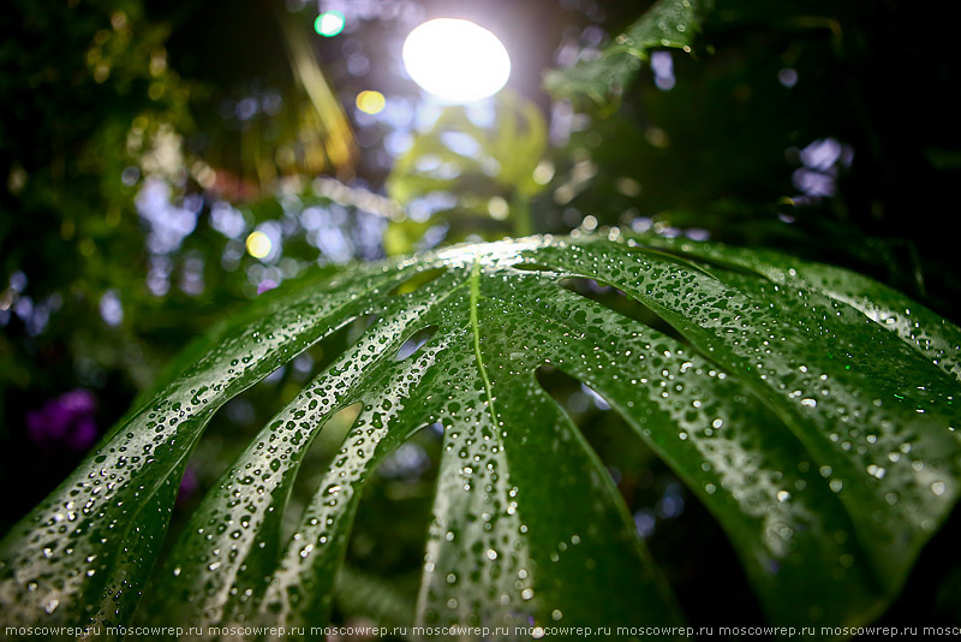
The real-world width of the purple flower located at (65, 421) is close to 9.0 cm.
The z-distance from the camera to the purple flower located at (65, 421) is 83.5 cm.
